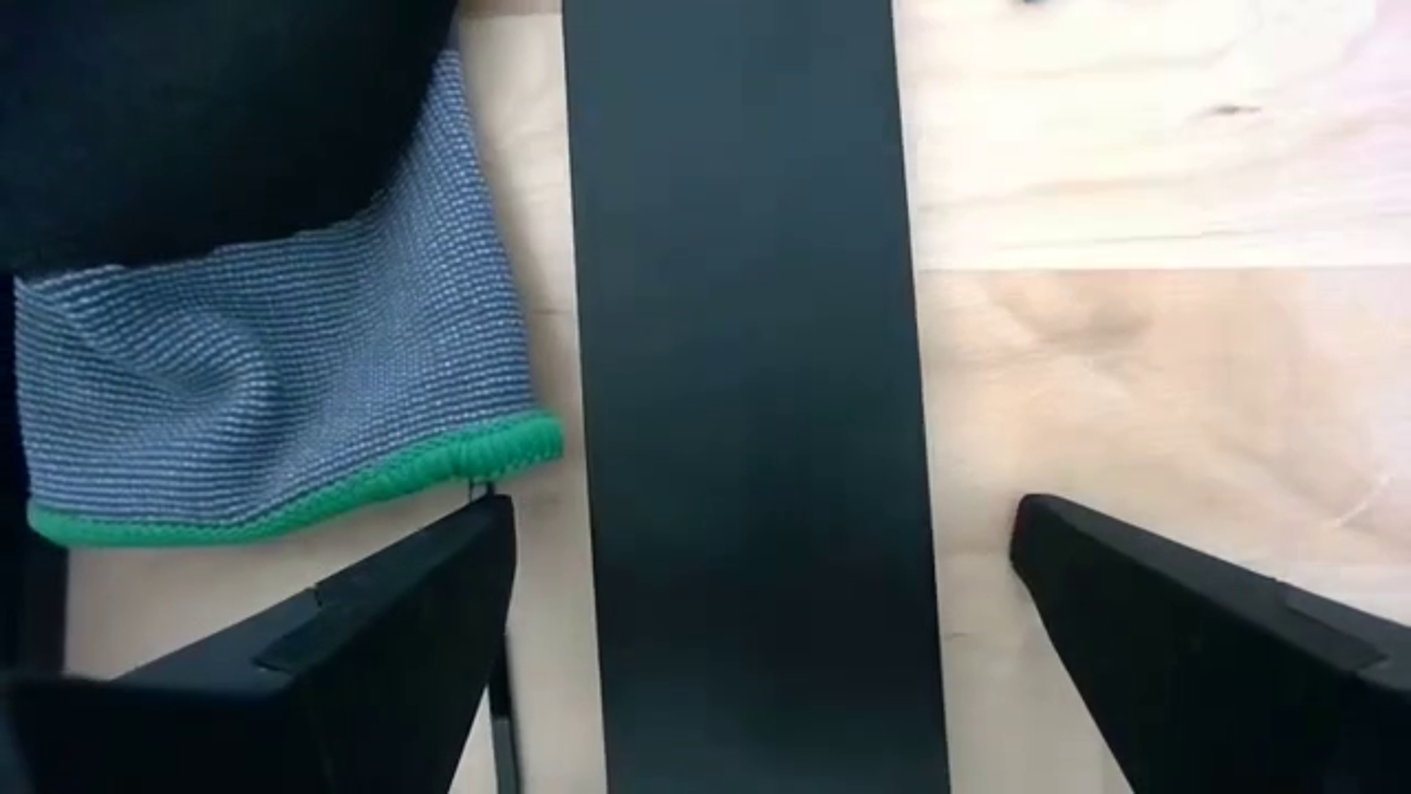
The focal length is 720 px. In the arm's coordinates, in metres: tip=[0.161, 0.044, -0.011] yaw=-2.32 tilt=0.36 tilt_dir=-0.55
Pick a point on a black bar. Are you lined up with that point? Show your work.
Black bar: pixel (761, 508)
Where the gripper would land: (776, 529)
Error right in the picture ≈ -0.002 m
Error up in the picture ≈ 0.004 m
Picture right, in the arm's axes = (cos(yaw), sin(yaw)) = (cos(-2.32), sin(-2.32)) = (-0.681, -0.732)
Picture up, in the arm's axes = (-sin(yaw), cos(yaw)) = (0.732, -0.681)
Move = error right × picture right + error up × picture up = -0.002 × (-0.681, -0.732) + 0.004 × (0.732, -0.681) = (0.004, -0.001) m
New position = tip + move = (0.161, 0.044) + (0.004, -0.001) = (0.165, 0.043) m
Length of the move = √(0.004² + (-0.001)²) = 0.004 m
Lined up (within 0.02 m)? 0.004 < 0.02, so yes
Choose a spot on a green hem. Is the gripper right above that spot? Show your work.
Green hem: pixel (481, 453)
Where the gripper would land: (776, 529)
Error right in the picture ≈ -0.042 m
Error up in the picture ≈ 0.013 m
Picture right, in the arm's axes = (cos(yaw), sin(yaw)) = (cos(-2.32), sin(-2.32)) = (-0.681, -0.732)
Picture up, in the arm's axes = (-sin(yaw), cos(yaw)) = (0.732, -0.681)
Move = error right × picture right + error up × picture up = -0.042 × (-0.681, -0.732) + 0.013 × (0.732, -0.681) = (0.038, 0.022) m
New position = tip + move = (0.161, 0.044) + (0.038, 0.022) = (0.199, 0.066) m
Length of the move = √(0.038² + 0.022²) = 0.044 m
Lined up (within 0.02 m)? 0.044 ≥ 0.02, so no
